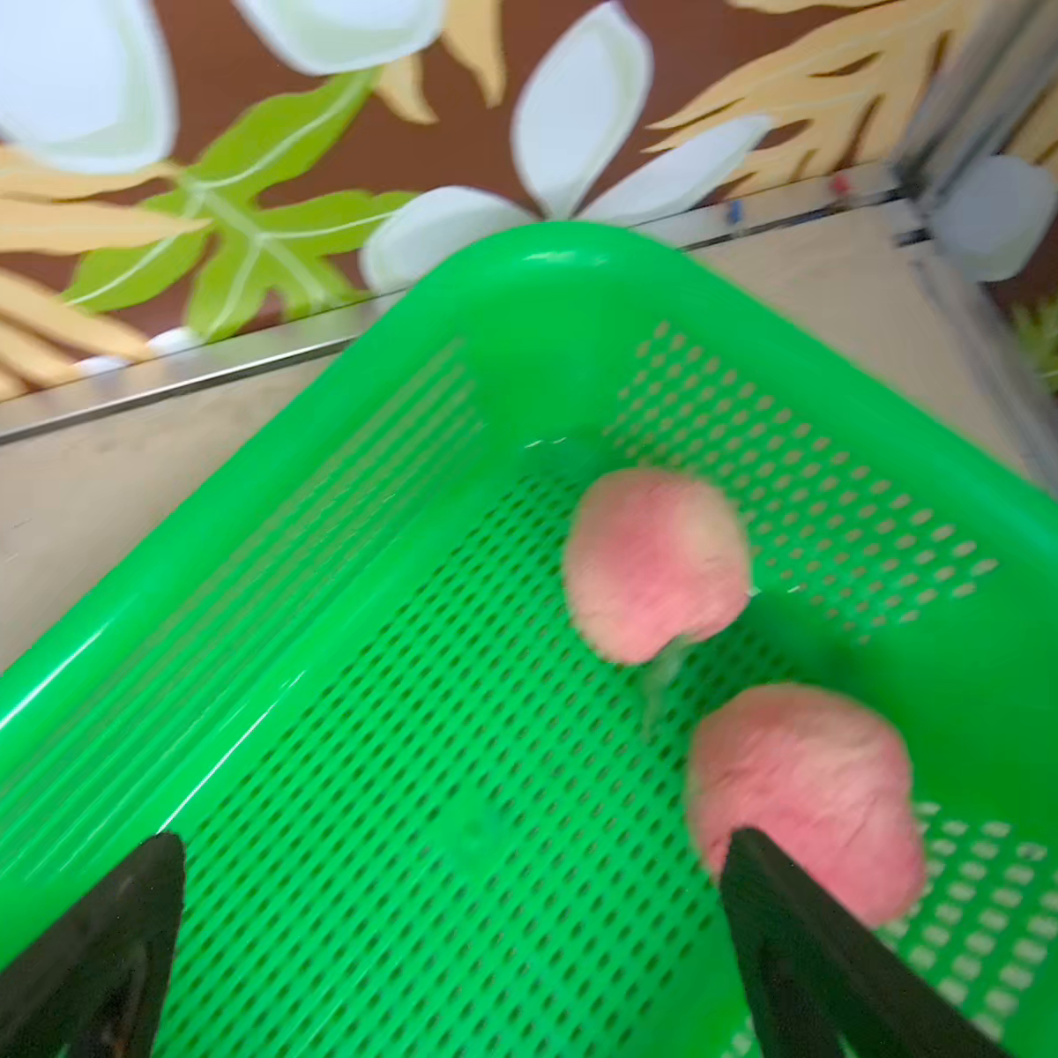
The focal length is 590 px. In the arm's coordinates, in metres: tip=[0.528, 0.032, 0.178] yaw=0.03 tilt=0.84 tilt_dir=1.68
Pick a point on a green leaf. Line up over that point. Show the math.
Green leaf: pixel (1046, 324)
Where the gripper would land: (485, 813)
Offset right in the image ≈ 0.316 m
Offset up in the image ≈ 0.238 m
Image right, in the arm's axes = (cos(yaw), sin(yaw)) = (cos(0.03), sin(0.03)) = (1.000, 0.030)
Image up, in the arm's axes = (-sin(yaw), cos(yaw)) = (-0.030, 1.000)
Move = offset right * image right + offset up * image up = 0.316 * (1.000, 0.030) + 0.238 * (-0.030, 1.000) = (0.309, 0.247) m
New position = tip + move = (0.528, 0.032) + (0.309, 0.247) = (0.837, 0.279) m
Length of the move = sqrt(0.309^2 + 0.247^2) = 0.396 m
Lined up already (within 0.02 m)? 0.396 >= 0.02, so no
